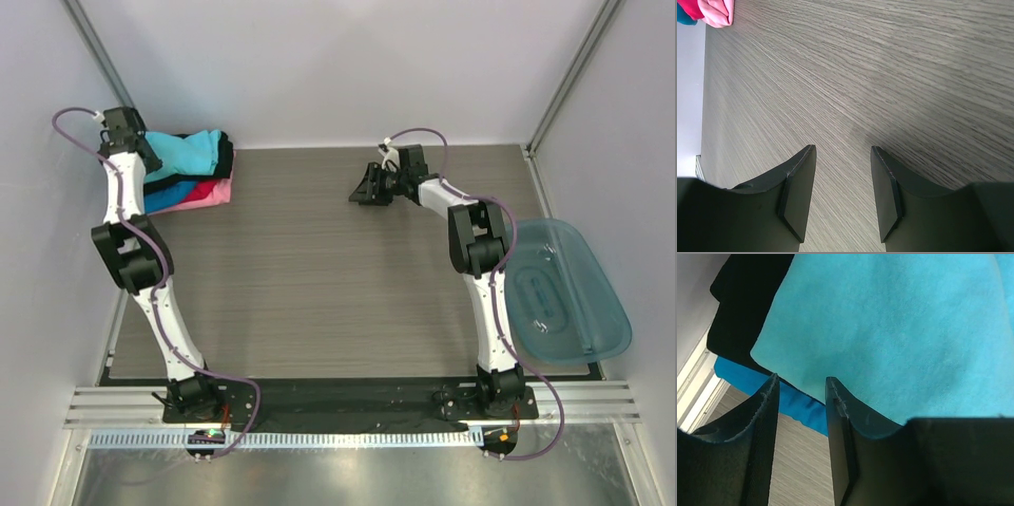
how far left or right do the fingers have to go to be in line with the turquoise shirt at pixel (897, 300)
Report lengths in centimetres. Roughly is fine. 5 to the right
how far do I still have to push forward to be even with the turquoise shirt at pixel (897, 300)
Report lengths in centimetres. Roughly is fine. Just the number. 3
